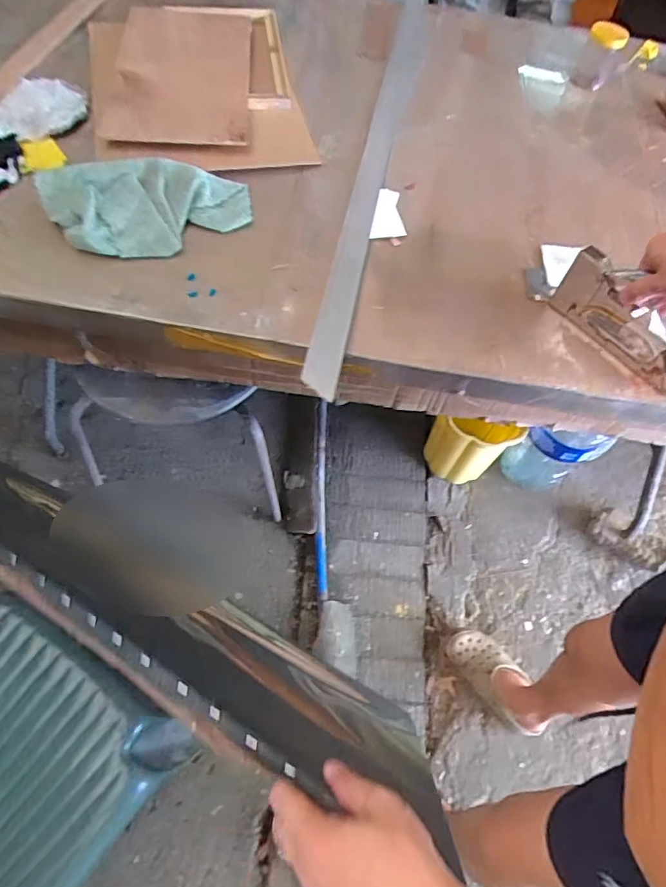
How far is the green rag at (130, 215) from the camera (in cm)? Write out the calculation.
Endpoints: (43, 208), (252, 208)
Actual size ~ 26.6 cm
Size in the image = 252 - 43 = 209 px
Focal length ~ 520 px
Depth = focal length * actual size / size in the image = 520 * 26.6 / 209 = 66.2 cm
